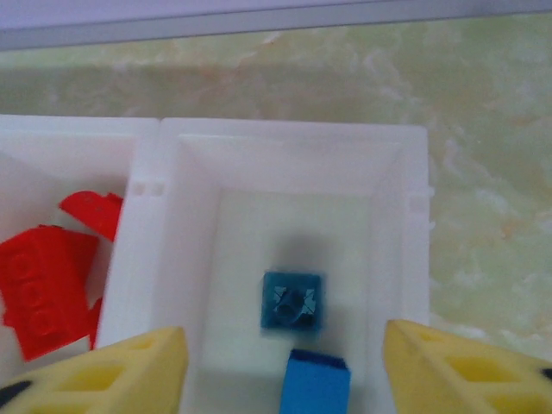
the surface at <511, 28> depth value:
24 cm
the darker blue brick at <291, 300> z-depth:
18 cm
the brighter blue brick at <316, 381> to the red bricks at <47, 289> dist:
15 cm
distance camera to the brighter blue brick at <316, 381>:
16 cm
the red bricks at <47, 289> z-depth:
18 cm
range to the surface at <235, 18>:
28 cm
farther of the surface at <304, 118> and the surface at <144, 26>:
The surface at <144, 26>
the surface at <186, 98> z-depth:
25 cm
